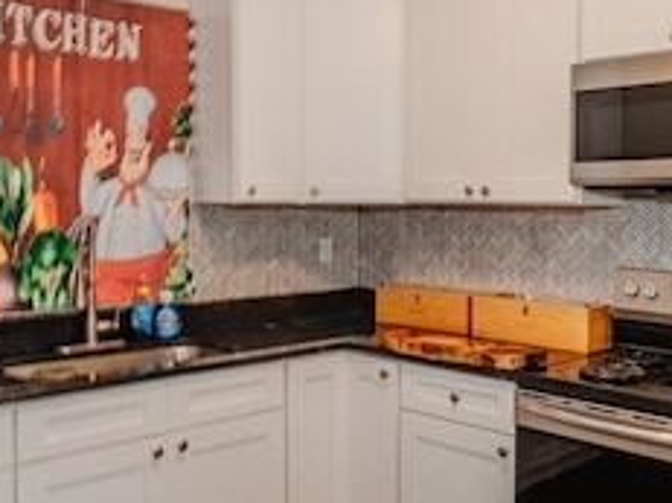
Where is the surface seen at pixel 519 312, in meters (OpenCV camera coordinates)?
(0.66, 0.21, 2.87)

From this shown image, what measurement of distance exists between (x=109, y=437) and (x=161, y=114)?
1253mm

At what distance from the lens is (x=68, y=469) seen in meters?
2.43

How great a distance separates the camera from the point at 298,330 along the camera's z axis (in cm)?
339

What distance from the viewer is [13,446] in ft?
7.67

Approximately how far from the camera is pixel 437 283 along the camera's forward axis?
3496mm

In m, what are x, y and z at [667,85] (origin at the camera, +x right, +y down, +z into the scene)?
(0.97, -0.48, 2.27)

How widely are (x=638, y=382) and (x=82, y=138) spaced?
80.1 inches

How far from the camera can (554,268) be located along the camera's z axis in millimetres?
3044

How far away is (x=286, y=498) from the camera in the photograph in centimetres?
294

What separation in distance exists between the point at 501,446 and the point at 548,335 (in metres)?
0.45

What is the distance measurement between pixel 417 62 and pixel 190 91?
89cm

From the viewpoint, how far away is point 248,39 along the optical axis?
3.04 m

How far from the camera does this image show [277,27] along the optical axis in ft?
10.2

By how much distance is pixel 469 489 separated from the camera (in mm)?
2664

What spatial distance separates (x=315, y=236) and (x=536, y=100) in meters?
1.30

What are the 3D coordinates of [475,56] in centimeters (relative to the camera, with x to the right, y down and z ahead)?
(51, -70, 289)

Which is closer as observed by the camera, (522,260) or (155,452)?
(155,452)

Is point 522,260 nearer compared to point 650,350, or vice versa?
point 650,350

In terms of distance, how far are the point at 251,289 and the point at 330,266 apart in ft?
1.38
